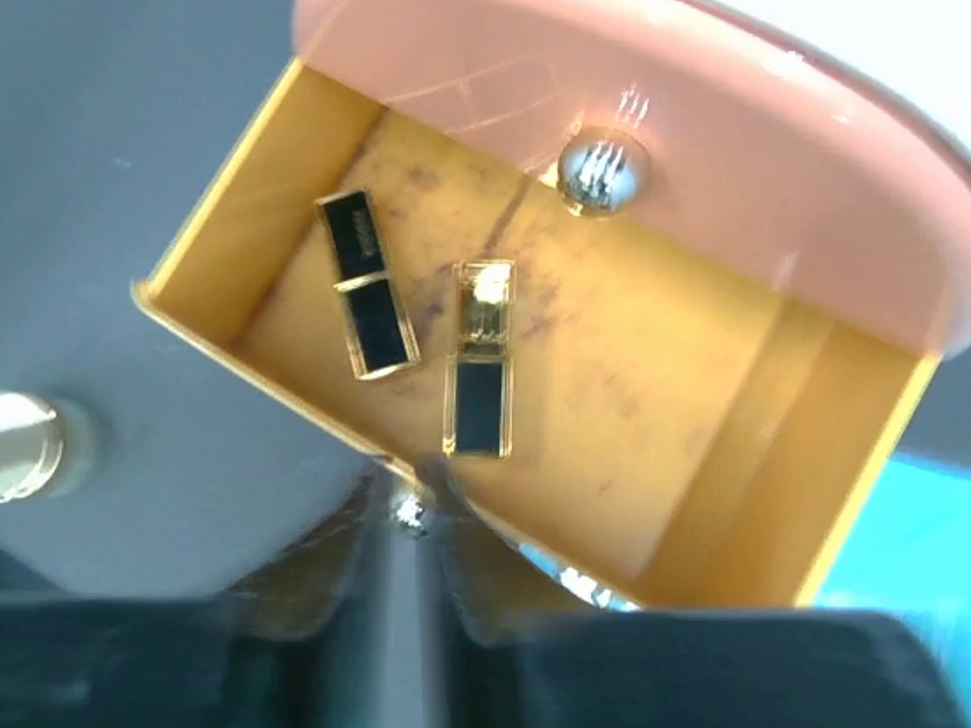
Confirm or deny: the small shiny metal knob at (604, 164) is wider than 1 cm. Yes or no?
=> yes
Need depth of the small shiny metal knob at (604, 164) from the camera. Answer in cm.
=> The depth is 17.1 cm.
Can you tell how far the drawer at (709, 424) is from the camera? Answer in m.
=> I'd estimate 0.271 m.
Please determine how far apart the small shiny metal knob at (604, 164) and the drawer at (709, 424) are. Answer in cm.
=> My estimate is 14.1 cm.
